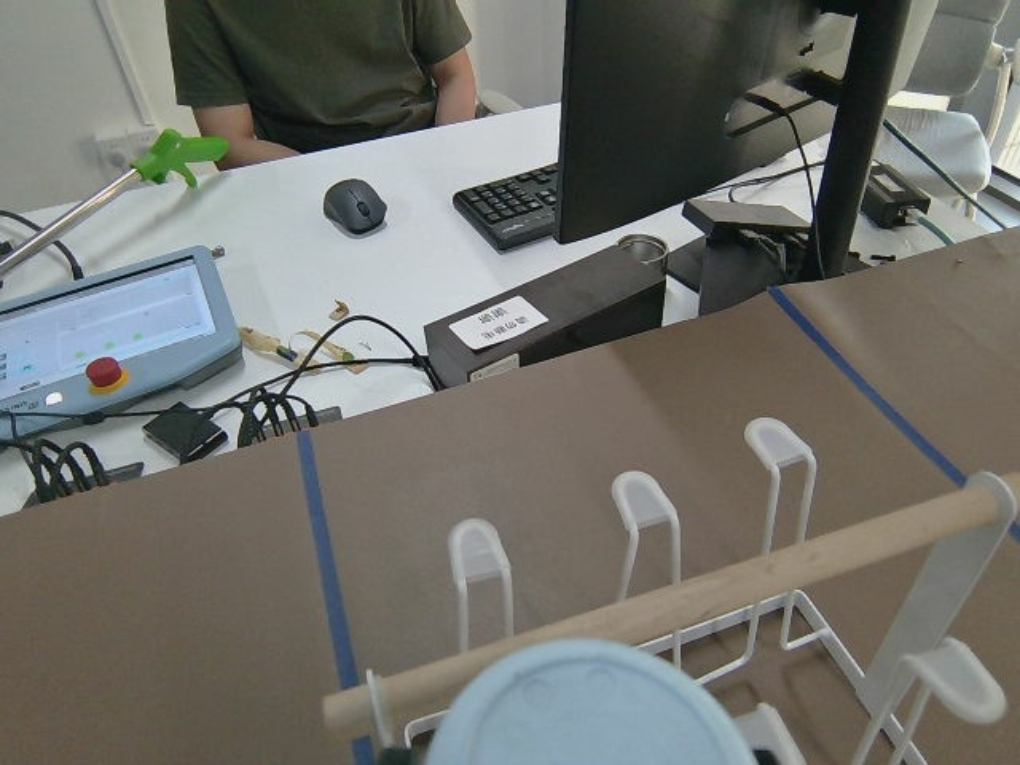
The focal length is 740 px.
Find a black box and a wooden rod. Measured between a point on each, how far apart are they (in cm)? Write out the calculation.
Black box: at (603, 298), depth ≈ 69.8 cm
Wooden rod: at (426, 689), depth ≈ 21.3 cm
Offset across the image ≈ 20.0 cm
Depth offset = 69.8 − 21.3 = 48.5 cm
Distance = √(offset across the image² + depth offset²) = √(20.0² + 48.5²) = 52.5 cm
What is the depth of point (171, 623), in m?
0.430
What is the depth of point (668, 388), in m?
0.550
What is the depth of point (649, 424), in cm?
52.5
